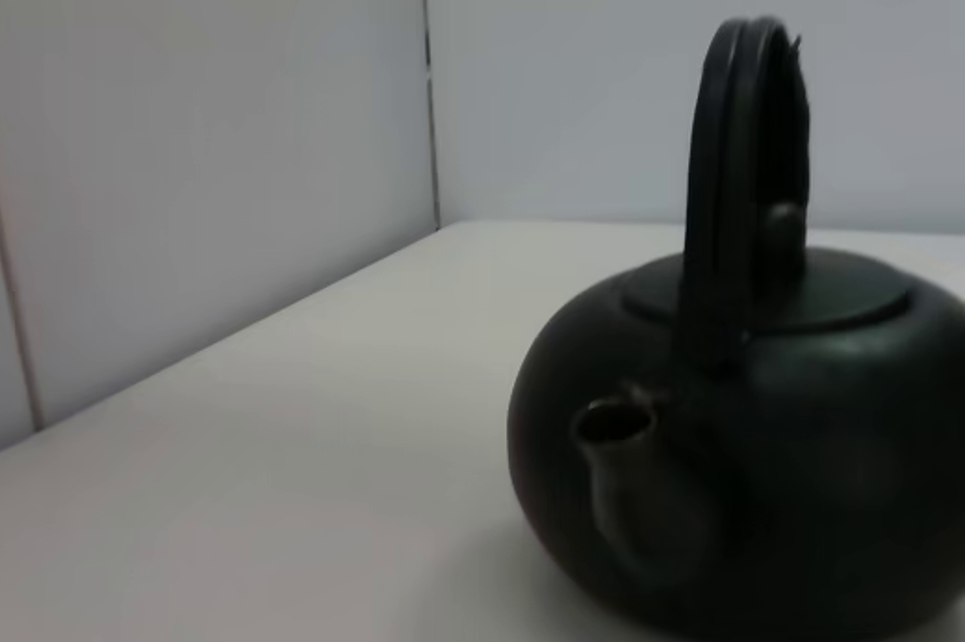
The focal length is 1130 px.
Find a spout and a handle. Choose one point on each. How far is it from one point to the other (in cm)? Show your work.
Spout: at (657, 518), depth ~ 24.6 cm
Handle: at (748, 158), depth ~ 25.7 cm
Gap across the image ~ 8.3 cm
Depth gap = 25.7 - 24.6 = 1.1 cm
Total distance = sqrt(gap across the image**2 + depth gap**2) = sqrt(8.3**2 + 1.1**2) = 8.4 cm
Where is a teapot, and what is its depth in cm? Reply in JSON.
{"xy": [735, 418], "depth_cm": 26.1}
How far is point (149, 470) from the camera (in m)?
0.447
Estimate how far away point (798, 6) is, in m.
0.670
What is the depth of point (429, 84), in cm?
79.3
